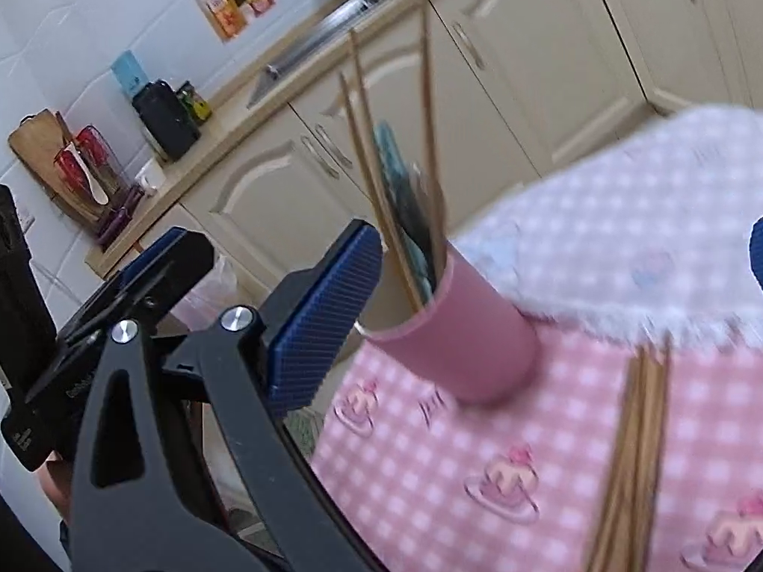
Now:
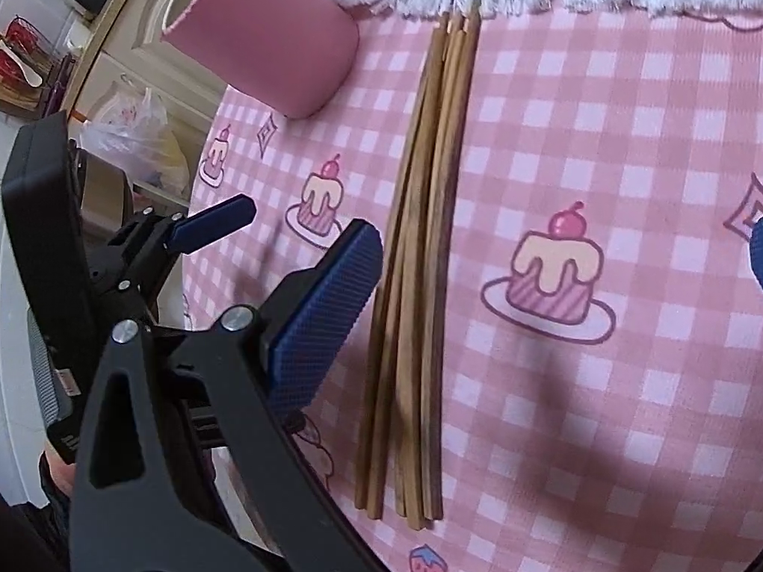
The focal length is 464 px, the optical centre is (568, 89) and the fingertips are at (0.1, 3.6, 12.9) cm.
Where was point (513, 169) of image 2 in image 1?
[708, 471]
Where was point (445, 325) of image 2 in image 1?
out of view
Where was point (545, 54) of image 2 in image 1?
[731, 386]
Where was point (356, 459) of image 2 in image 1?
out of view
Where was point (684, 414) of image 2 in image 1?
out of view
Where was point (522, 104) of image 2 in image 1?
[714, 425]
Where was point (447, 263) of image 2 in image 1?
[651, 538]
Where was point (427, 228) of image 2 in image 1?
[636, 517]
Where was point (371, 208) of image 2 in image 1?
[572, 497]
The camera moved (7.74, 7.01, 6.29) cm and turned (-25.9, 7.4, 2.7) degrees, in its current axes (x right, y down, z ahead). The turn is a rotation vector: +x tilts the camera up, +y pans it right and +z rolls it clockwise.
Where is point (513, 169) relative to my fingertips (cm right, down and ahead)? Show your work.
In image 1: (708, 471)
Lens distortion: too large to triangulate
Depth: about 19.0 cm
Right of the camera = (x - centre x) * depth / focal length = (513 - 568) * 19.0 / 464 = -2.3 cm
Down from the camera = (y - centre y) * depth / focal length = (169 - 89) * 19.0 / 464 = 3.3 cm
Offset = (right, down, depth) - fingertips = (-2.3, 3.3, 19.0) - (0.1, 3.6, 12.9) = (-2.4, -0.3, 6.1) cm
Between the fingers? no
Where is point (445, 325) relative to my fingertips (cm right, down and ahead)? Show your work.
In image 1: out of view, so can't triangulate
Depth: about 16.7 cm
Right of the camera: about -5.0 cm
Down from the camera: about 9.7 cm
Offset = (right, down, depth) - fingertips = (-5.0, 9.7, 16.7) - (0.1, 3.6, 12.9) = (-5.1, 6.1, 3.8) cm
Between the fingers? no
